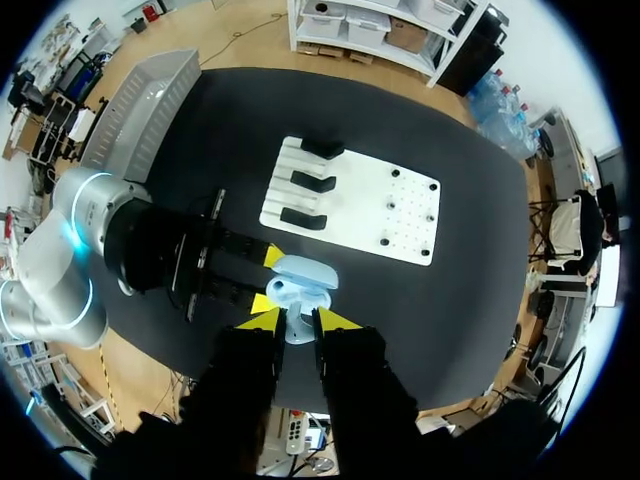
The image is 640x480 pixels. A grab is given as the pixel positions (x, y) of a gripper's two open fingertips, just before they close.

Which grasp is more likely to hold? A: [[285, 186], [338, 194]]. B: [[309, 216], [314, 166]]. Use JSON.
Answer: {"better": "A", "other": "blocked"}

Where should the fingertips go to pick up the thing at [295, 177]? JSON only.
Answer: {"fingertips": [[309, 197], [315, 173]]}

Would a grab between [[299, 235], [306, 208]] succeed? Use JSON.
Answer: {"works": true}

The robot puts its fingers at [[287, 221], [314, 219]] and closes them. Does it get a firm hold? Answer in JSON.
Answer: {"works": false, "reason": "too_narrow"}

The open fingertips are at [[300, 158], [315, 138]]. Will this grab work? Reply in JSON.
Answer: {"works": true}

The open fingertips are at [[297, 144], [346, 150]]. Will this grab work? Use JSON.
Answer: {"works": true}

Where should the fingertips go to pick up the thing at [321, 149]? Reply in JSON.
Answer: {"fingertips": [[319, 164], [323, 140]]}

